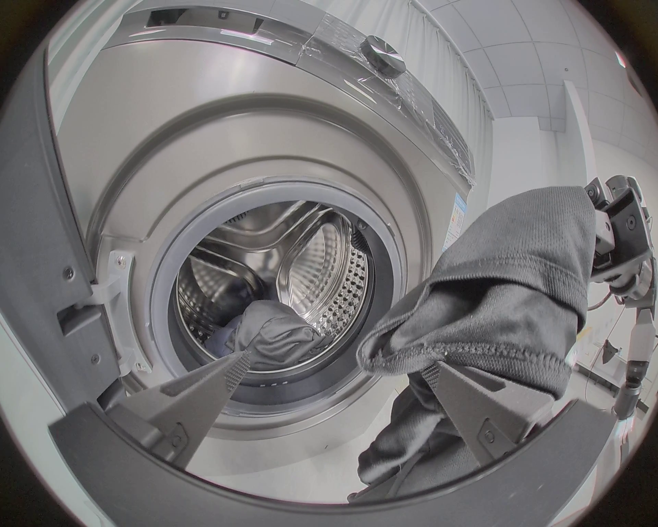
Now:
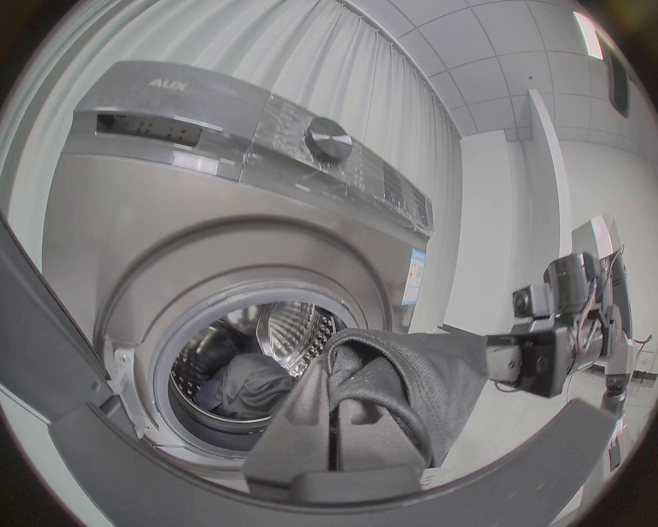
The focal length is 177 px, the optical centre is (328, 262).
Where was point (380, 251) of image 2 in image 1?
[428, 181]
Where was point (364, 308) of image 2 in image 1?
[407, 244]
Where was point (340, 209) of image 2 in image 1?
[394, 120]
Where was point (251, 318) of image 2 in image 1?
[271, 267]
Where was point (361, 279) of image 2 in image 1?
[408, 207]
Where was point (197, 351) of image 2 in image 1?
[212, 301]
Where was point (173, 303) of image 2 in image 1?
[195, 186]
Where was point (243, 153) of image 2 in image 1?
[302, 44]
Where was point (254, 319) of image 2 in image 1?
[274, 268]
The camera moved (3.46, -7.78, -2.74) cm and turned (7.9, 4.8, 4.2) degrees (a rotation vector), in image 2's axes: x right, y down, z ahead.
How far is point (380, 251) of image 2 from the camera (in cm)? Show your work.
Same point in image 1: (428, 181)
Lens distortion: too large to triangulate
Depth by eye ≈ 27.7 cm
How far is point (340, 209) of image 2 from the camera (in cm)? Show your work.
Same point in image 1: (394, 120)
Lens distortion: too large to triangulate
Depth by eye ≈ 21.9 cm
